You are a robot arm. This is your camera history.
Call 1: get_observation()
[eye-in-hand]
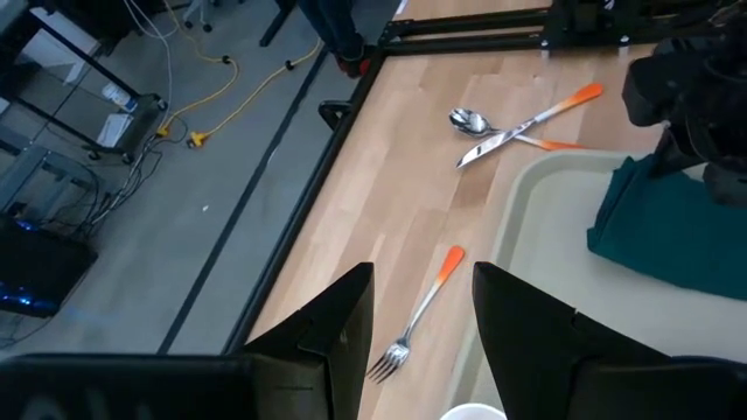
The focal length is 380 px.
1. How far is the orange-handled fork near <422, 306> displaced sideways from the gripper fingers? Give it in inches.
Something like 1.9 inches to the right.
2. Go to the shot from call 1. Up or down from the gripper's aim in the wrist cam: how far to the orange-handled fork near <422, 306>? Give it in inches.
Jog 8.9 inches down.
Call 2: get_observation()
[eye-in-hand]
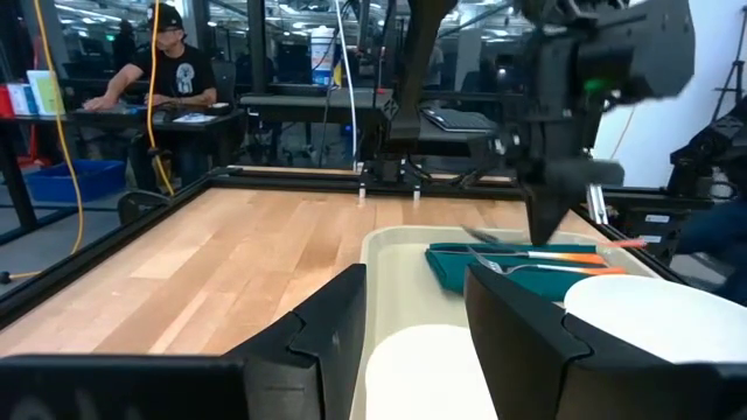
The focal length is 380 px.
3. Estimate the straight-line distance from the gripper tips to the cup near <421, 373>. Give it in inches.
I'd put it at 4.6 inches.
